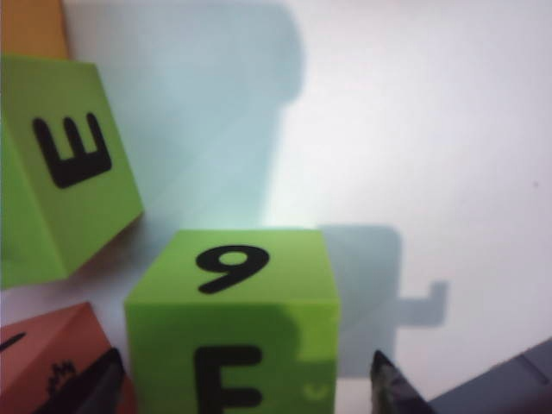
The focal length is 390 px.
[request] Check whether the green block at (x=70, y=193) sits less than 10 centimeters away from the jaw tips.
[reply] yes
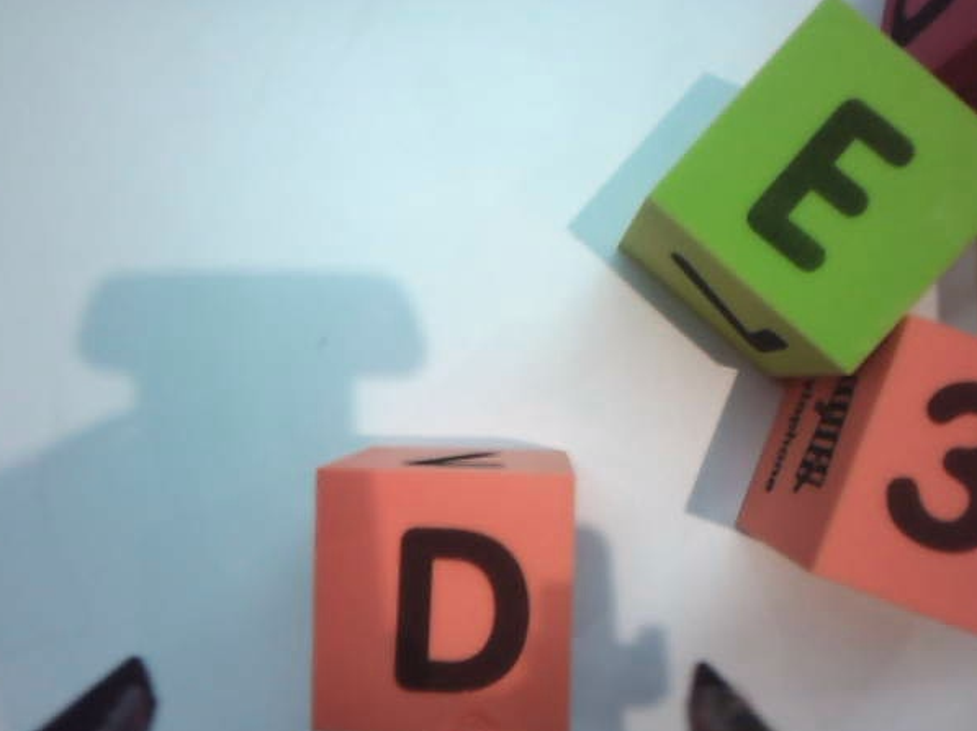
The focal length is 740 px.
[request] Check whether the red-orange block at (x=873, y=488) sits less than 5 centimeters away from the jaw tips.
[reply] no
